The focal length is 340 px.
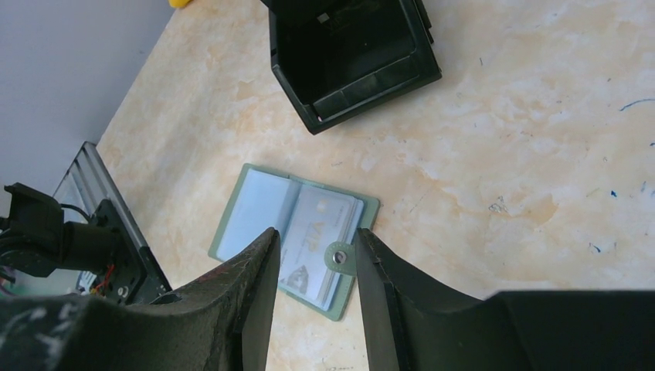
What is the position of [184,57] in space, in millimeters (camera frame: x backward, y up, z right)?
(-542, 212, -234)

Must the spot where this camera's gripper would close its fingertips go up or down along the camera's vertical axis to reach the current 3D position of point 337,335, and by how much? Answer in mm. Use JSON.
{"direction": "down", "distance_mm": 97}

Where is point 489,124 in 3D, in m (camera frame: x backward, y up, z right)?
(-0.245, 0.046, 0.119)

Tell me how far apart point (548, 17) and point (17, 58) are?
738 mm

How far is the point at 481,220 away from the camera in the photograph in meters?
0.230

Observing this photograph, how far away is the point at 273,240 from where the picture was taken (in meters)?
0.126

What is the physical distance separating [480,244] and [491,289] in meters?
0.030

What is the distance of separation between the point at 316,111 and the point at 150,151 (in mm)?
348

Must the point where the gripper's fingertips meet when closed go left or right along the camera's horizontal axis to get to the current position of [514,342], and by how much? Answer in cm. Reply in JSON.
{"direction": "right", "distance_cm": 2.3}

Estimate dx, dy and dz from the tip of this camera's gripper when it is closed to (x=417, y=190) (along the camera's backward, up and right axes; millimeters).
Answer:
(-113, 18, 74)

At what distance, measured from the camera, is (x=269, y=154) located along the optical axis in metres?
0.365

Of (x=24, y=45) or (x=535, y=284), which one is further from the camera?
(x=24, y=45)

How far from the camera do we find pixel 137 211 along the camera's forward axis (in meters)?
0.486

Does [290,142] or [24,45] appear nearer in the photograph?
[290,142]

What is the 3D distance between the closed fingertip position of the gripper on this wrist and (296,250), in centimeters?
15.3

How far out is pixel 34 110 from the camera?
58.6 cm

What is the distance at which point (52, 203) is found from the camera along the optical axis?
1.338 ft

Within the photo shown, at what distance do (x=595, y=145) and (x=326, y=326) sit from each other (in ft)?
0.749

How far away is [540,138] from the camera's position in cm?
22.4

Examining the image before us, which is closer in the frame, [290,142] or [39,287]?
[290,142]

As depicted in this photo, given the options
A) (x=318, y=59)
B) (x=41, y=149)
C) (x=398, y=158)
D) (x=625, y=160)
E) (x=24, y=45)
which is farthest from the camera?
(x=41, y=149)

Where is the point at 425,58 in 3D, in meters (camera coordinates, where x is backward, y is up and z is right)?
(-0.251, 0.097, 0.073)

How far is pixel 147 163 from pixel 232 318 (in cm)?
51.1

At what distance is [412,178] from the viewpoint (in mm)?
267

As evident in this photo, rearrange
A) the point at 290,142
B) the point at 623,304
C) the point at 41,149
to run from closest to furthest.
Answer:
the point at 623,304
the point at 290,142
the point at 41,149

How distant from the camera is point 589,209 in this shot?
0.652 feet

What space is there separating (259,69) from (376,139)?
0.209 metres
